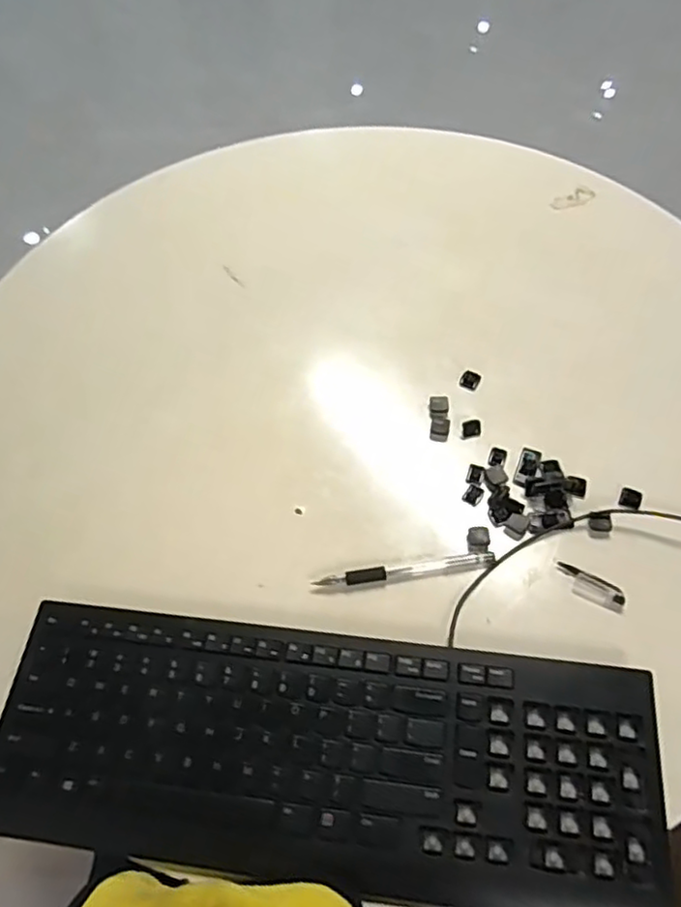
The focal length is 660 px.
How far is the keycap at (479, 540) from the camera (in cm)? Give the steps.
Edges: (477, 526), (477, 554)
Physical size parallel to the image plane: about 2.1 cm
Size in pixels = 554 - 526 = 28 px
Distance = focal length * physical size / size in pixels = 660 * 2.1 / 28 = 49.5 cm
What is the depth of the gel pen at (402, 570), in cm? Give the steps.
Edges: (311, 584), (494, 559)
Physical size parallel to the image plane: about 13.7 cm
Size in pixels = sqrt((494 - 311)^2 + (584 - 559)^2) = 185 px
Distance = focal length * physical size / size in pixels = 660 * 13.7 / 185 = 48.9 cm
